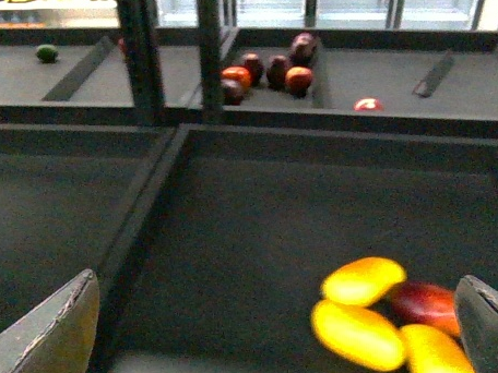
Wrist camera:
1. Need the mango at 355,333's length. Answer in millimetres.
About 121 mm.
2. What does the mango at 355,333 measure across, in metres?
About 0.067 m.
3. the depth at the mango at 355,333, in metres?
About 0.535 m.
